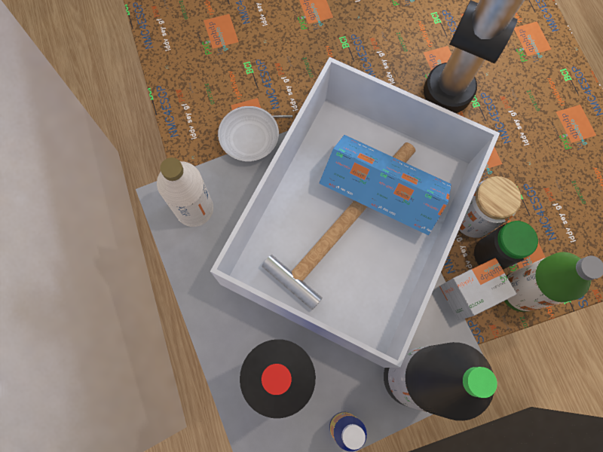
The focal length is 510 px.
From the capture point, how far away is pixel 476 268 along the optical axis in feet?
2.589

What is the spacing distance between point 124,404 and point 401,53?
94.3 cm

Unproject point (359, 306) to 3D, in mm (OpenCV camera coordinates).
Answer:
(97, 134, 842)

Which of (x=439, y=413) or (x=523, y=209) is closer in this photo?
(x=439, y=413)

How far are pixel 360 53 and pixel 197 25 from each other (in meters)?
0.321

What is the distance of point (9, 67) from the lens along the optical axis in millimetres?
1049

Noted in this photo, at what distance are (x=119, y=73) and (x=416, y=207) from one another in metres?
1.595

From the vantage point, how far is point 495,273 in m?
0.788

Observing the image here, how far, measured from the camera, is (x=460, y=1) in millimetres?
1017

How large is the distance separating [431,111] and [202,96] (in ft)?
1.363

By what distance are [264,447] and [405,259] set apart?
378 mm

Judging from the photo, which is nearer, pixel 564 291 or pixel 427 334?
pixel 564 291

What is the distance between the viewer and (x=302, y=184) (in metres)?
0.898

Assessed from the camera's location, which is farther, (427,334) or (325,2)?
(325,2)

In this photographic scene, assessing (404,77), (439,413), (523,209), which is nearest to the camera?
(439,413)

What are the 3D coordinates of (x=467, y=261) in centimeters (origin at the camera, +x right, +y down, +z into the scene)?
(28.5, 6.1, 87.2)

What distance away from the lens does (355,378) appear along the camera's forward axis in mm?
814

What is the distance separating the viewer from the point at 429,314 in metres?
0.845

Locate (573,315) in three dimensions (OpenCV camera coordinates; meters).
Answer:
(0.956, 0.314, 1.790)

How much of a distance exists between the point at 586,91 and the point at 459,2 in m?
0.300

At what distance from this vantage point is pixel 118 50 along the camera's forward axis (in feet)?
6.649

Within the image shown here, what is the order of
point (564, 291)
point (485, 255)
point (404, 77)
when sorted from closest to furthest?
point (564, 291)
point (485, 255)
point (404, 77)

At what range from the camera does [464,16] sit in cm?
75.7
